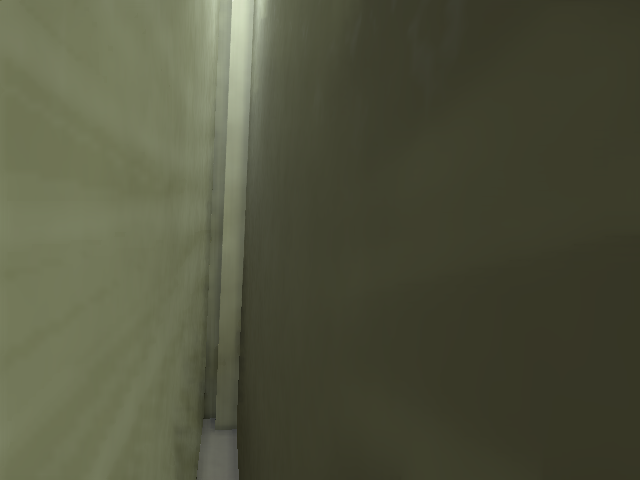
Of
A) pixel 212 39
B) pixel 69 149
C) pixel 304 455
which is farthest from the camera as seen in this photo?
pixel 212 39

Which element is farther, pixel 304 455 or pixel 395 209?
pixel 304 455

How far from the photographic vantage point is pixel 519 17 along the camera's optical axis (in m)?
0.13

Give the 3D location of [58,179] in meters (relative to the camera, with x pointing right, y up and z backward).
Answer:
(-0.118, 0.027, -0.187)

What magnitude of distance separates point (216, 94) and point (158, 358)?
70.59 inches

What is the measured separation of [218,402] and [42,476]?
6.361ft

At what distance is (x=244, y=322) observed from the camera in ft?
5.42

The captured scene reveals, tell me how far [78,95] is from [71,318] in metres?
0.11

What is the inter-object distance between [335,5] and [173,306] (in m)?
0.48

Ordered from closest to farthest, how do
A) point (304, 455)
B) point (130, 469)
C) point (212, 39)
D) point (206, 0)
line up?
point (130, 469) < point (304, 455) < point (206, 0) < point (212, 39)

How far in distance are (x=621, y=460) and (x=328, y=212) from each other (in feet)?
0.93

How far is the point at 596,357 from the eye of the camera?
9.6cm

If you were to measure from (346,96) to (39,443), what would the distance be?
0.28 metres

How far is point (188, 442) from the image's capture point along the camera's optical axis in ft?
3.56

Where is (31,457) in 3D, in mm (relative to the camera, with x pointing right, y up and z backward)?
(-119, -90, -171)

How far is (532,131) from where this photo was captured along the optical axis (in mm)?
120

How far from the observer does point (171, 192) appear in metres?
0.56

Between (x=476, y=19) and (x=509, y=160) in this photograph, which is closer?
(x=509, y=160)

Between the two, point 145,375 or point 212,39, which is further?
point 212,39

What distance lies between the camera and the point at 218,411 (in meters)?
1.97

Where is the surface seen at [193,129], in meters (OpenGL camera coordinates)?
(-0.264, 0.230, -0.863)

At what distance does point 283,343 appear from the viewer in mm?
586

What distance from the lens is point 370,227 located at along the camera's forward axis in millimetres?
251
